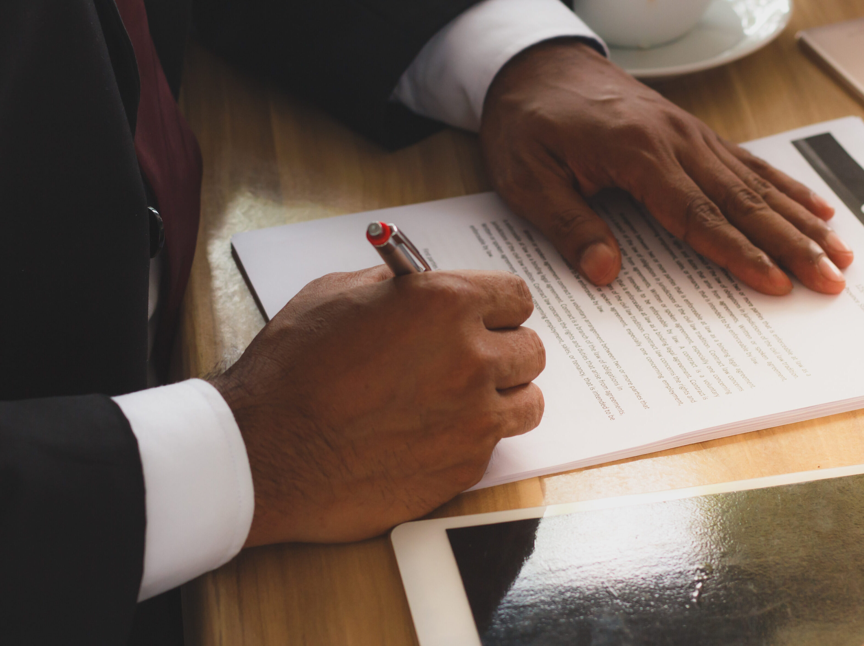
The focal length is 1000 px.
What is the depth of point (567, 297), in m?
0.495
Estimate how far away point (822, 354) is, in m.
0.461
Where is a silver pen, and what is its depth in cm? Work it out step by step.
Position in the image: (396, 249)
Endpoints: (369, 225), (430, 271)
Apparent size = sqrt((430 - 369)^2 + (271 - 225)^2) = 76 px
Real size ≈ 3.0 cm
Depth = focal length * real size / apparent size = 1000 * 3.0 / 76 = 39.5 cm
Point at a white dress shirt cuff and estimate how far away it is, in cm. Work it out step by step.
Position in the image: (189, 481)
Endpoints: (184, 382), (193, 578)
Apparent size = sqrt((193 - 184)^2 + (578 - 382)^2) = 196 px
Real size ≈ 7.5 cm
Depth = focal length * real size / apparent size = 1000 * 7.5 / 196 = 38.3 cm
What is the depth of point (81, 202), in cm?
42.2
